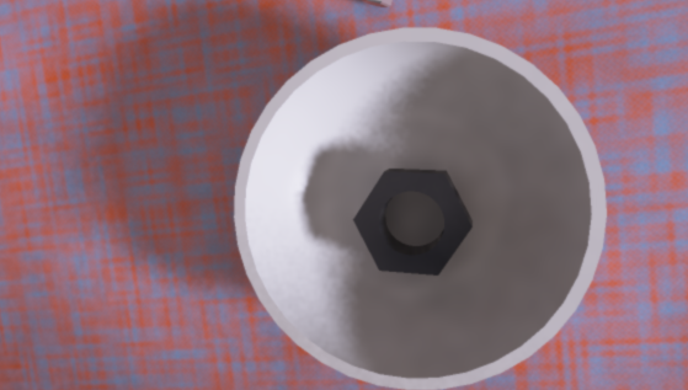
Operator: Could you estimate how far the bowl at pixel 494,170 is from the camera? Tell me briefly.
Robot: About 0.176 m from the camera.
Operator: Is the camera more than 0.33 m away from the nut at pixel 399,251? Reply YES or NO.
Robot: NO
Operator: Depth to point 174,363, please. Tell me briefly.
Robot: Roughly 0.204 m from the viewpoint.
